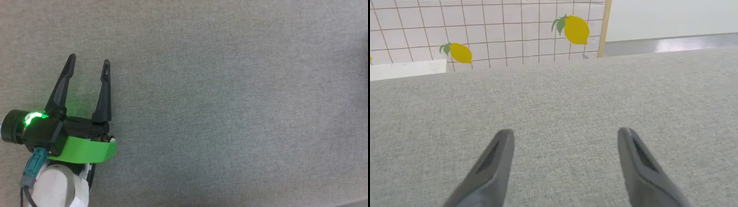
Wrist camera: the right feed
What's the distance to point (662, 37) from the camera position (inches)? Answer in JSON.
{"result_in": 44.5}
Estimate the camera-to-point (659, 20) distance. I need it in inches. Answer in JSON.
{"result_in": 42.4}
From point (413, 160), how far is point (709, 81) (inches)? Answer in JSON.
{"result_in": 9.8}
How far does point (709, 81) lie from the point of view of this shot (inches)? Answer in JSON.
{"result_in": 9.6}
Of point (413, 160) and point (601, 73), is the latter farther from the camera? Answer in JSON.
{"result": true}
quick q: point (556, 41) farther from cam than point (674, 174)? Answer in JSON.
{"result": true}
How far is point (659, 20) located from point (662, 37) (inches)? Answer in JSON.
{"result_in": 3.3}
